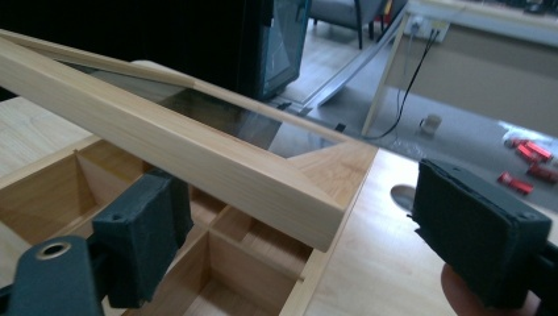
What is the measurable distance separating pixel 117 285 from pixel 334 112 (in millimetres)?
1888

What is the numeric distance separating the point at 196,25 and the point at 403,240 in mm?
1440

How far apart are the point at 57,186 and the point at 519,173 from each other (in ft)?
6.752

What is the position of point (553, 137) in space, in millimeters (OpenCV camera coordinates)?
(1215, -89, 1257)

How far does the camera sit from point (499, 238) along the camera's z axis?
0.064 metres

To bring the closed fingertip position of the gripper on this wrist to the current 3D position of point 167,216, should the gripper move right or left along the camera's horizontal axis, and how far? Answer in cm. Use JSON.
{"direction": "left", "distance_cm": 4.0}

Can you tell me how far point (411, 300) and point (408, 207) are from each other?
0.397ft

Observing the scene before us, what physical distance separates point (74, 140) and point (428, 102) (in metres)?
2.311

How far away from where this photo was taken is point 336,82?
2.253 m

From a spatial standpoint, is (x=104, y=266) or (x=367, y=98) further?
(x=367, y=98)

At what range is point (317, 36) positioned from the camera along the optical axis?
10.577 feet

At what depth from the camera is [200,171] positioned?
0.087 m

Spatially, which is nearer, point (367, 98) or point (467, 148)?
point (467, 148)

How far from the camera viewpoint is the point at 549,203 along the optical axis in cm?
143.0

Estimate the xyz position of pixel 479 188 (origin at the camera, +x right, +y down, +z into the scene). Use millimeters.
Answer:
(52, 8, 74)

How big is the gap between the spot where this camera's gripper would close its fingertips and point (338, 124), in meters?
1.705

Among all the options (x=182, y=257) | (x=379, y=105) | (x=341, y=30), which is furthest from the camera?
(x=341, y=30)

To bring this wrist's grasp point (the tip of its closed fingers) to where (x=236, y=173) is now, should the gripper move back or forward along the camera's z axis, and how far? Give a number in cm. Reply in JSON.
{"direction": "back", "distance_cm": 3.0}

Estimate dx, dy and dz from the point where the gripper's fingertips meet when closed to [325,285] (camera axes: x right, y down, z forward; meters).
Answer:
(0.033, 0.105, 0.138)

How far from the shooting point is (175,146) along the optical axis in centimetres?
8.8

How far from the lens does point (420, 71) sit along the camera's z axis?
4.503ft

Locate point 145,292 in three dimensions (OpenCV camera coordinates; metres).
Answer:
(-0.032, 0.033, 0.069)

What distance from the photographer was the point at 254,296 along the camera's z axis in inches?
8.48

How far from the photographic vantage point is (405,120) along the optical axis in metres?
1.918

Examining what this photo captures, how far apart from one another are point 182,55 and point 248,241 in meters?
1.421

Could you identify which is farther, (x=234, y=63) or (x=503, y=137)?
(x=503, y=137)

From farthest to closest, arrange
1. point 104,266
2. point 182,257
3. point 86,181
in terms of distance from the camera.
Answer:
point 86,181
point 182,257
point 104,266
